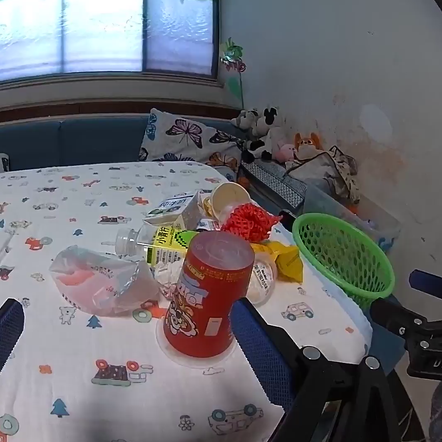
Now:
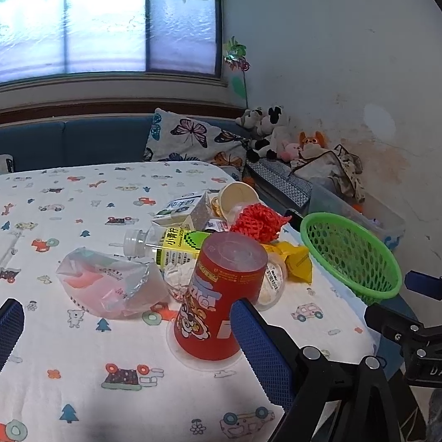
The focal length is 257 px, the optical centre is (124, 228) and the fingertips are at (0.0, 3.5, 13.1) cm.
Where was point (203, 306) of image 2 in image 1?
[190, 303]
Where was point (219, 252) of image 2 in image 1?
[207, 250]
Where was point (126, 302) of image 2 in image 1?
[116, 300]
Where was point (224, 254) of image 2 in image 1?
[212, 252]
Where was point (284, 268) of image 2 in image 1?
[274, 267]
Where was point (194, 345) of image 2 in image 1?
[183, 342]
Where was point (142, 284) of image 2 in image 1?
[131, 282]
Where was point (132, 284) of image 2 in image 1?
[123, 281]
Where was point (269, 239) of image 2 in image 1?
[259, 238]
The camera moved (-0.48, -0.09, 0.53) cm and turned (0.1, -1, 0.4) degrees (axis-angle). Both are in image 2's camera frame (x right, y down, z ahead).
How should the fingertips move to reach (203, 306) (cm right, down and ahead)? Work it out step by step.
Match in image 1: (190, 303)
Lens distortion: small
With the camera's turn undone = (190, 303) rotated by (-0.1, 1, -0.4) degrees = (195, 303)
Shift in x = 195 − 203 = -8 px, too small to triangulate
Depth by eye ≈ 19.1 cm
Right of the camera ≈ 6.2 cm
Down from the camera ≈ 6.2 cm
From the fingertips = (right, down, depth) − fingertips = (6.2, 6.2, 19.1) − (0.0, 3.5, 13.1) = (6.2, 2.7, 6.0) cm
Between the fingers? no
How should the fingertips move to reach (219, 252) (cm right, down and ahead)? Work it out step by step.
Match in image 1: (207, 250)
Lens distortion: small
With the camera's turn undone = (207, 250) rotated by (-0.1, 1, -0.4) degrees = (212, 250)
Shift in x = 212 − 219 = -7 px, too small to triangulate
Depth by eye ≈ 18.7 cm
Right of the camera ≈ 7.3 cm
Down from the camera ≈ 1.8 cm
From the fingertips = (right, down, depth) − fingertips = (7.3, 1.8, 18.7) − (0.0, 3.5, 13.1) = (7.3, -1.7, 5.6) cm
Between the fingers? no
